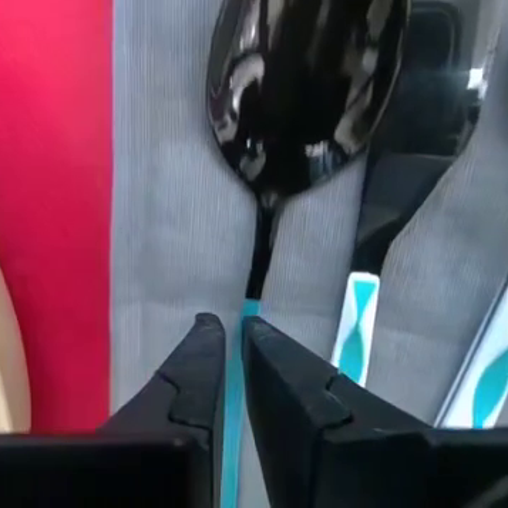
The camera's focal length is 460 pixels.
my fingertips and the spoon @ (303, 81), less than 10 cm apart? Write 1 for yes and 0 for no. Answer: 1
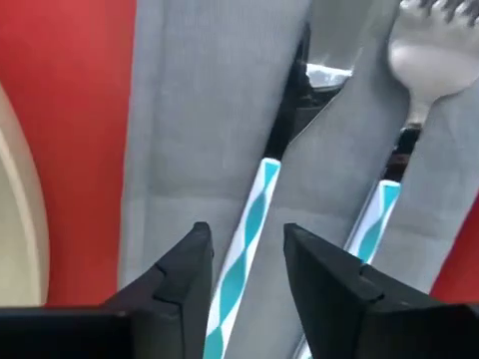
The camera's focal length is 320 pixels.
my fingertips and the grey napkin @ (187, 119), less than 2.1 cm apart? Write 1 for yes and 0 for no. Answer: 0
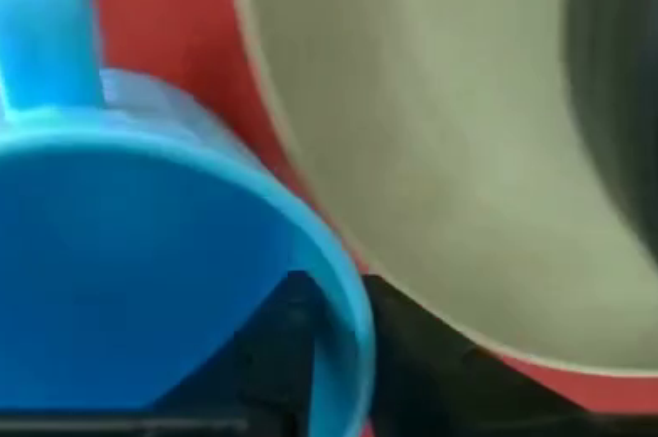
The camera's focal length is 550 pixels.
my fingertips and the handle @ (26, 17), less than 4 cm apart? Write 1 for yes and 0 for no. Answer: 0
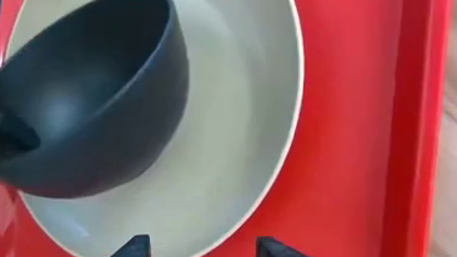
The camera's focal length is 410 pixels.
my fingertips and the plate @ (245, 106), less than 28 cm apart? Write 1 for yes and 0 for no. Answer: 1
